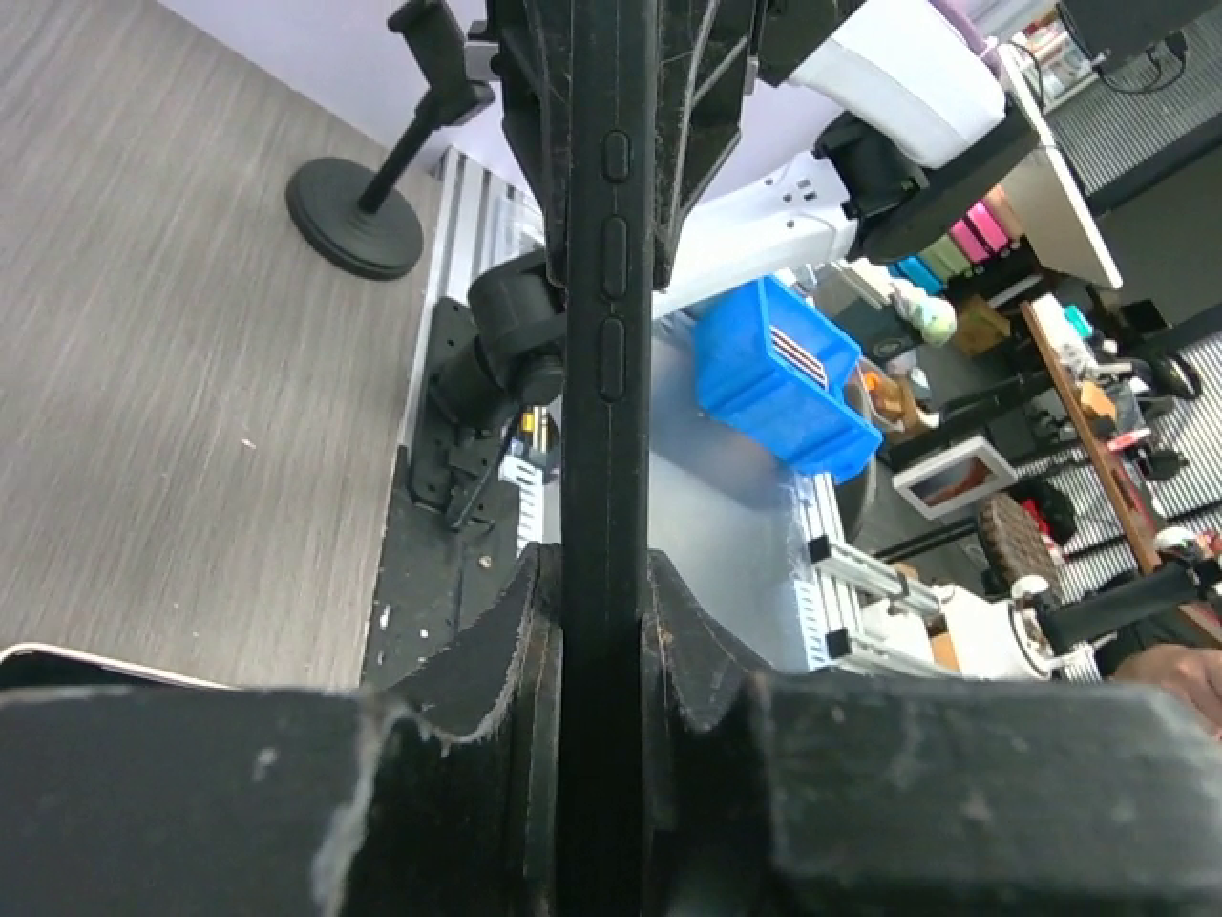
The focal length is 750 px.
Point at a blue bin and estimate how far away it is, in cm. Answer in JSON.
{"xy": [753, 386], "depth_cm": 79.1}
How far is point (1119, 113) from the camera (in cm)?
384.1
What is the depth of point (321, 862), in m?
0.03
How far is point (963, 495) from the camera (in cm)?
319.4
